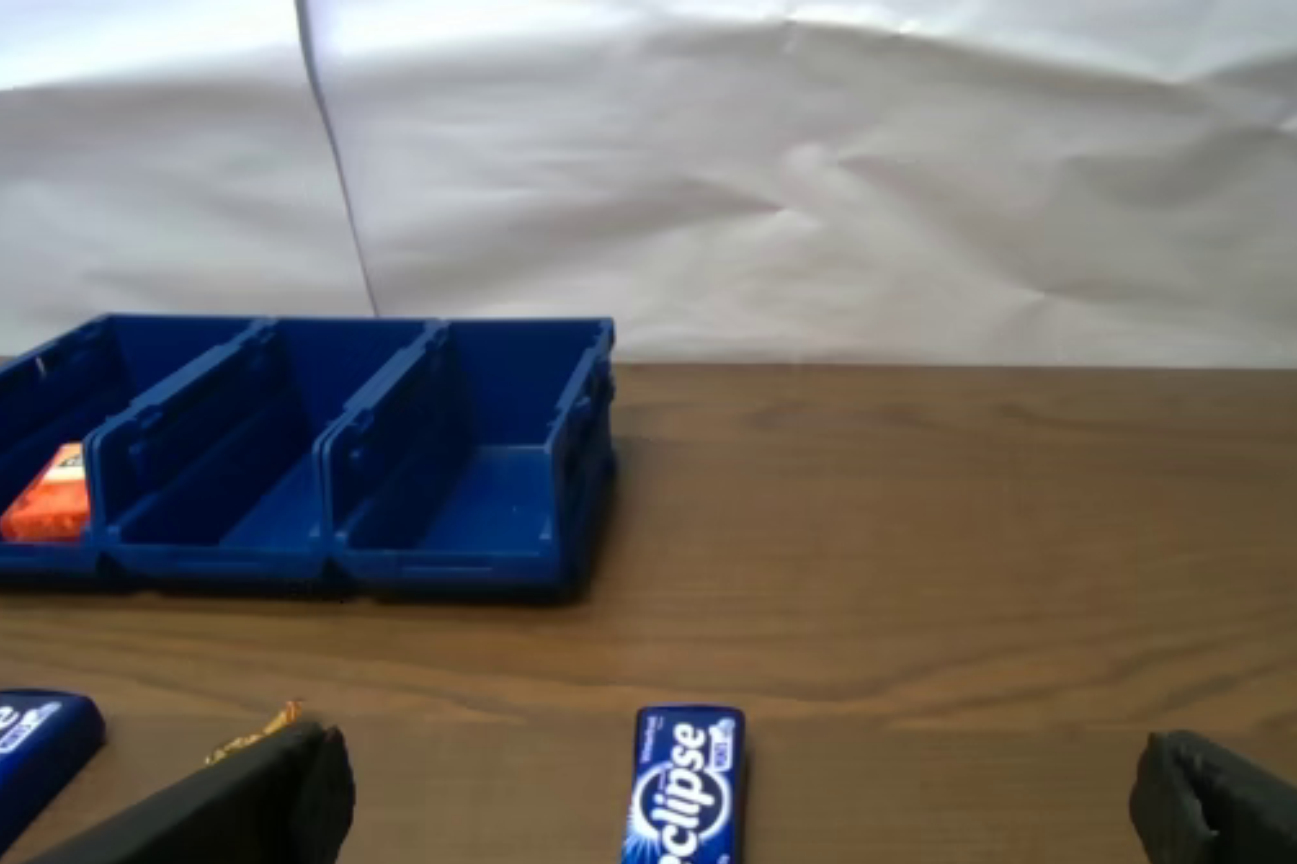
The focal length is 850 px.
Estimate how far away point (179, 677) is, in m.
0.342
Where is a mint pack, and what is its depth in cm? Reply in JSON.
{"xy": [682, 813], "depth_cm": 25.8}
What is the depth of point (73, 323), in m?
0.600
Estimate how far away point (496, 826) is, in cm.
28.2
